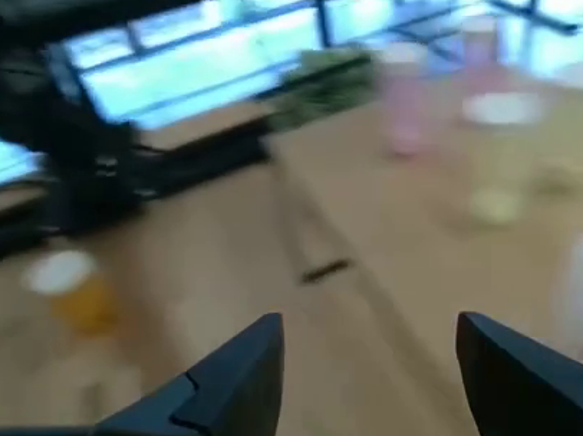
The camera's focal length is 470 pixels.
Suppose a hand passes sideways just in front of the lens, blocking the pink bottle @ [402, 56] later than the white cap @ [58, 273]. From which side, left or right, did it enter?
left
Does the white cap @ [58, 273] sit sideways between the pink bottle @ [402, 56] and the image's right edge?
no
